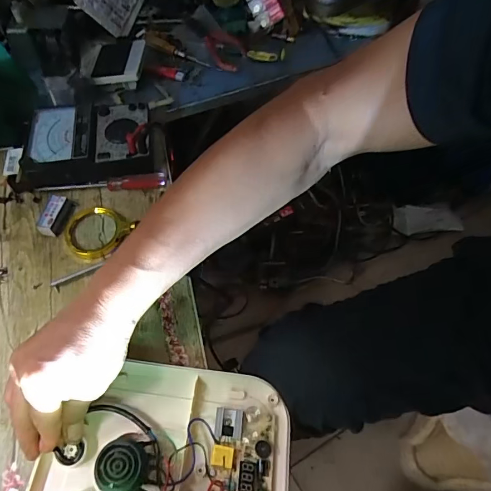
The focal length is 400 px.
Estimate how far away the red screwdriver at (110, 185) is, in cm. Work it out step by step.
Edge pixels: (37, 190), (166, 176)
True span across the view ≈ 17.2 cm
Apparent span = √((166 - 37)² + (190 - 176)²) = 130 px
Depth = focal length × true span / apparent span = 400 × 17.2 / 130 = 52.9 cm
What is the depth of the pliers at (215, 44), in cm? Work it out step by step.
Edge pixels: (191, 16), (231, 72)
True span across the view ≈ 12.4 cm
Apparent span = √((231 - 191)² + (72 - 16)²) = 69 px
Depth = focal length × true span / apparent span = 400 × 12.4 / 69 = 71.9 cm
